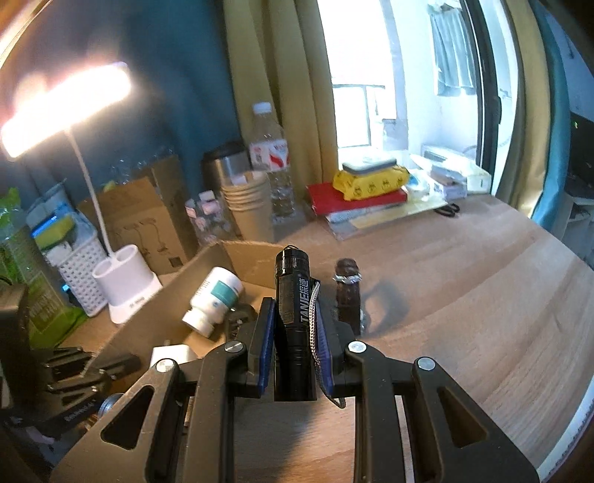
- How far away from the viewer does the black flashlight near (292, 275) sit?
- ~0.125 metres
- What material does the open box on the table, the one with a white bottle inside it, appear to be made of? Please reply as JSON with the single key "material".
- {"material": "cardboard"}
- In three-dimensional space, how far apart are the black flashlight near (292, 275) and the yellow packet near (371, 182)?
- ~0.309 metres
- How far does the camera sit from the spot near (348, 294)?
- ~0.195 metres
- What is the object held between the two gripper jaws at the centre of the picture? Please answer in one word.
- Flashlight
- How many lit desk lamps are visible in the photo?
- One lamp
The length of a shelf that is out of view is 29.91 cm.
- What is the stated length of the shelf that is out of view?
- 29.91 cm
